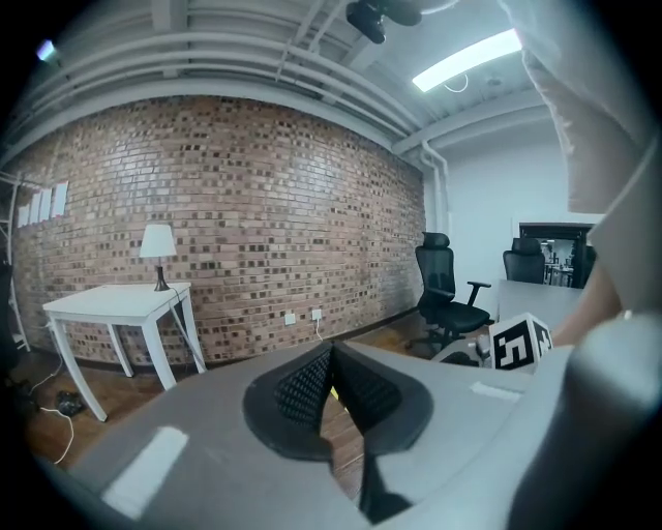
Operator: In terms of distance from the camera, does the spot at pixel (295, 305) exceed the spot at pixel (337, 322)?
Robot: No.
Operator: How far is the spot at pixel (407, 131) beyond the spot at pixel (257, 151) as seen from the camera?
Robot: Approx. 0.55 m.
Operator: What's the depth of the spot at pixel (435, 345) in this frame?
Robot: Approx. 1.39 m.
Operator: What is the true 3D distance from the spot at pixel (407, 131) to the spot at pixel (337, 322)?
Robot: Approx. 2.58 m.
